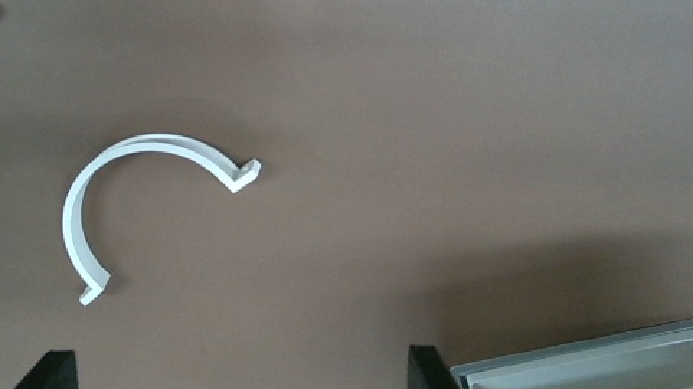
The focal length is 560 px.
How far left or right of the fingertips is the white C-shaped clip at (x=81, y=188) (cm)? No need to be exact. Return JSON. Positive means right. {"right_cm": -15}
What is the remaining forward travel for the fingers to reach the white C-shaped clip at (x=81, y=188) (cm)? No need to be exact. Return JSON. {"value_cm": 29}
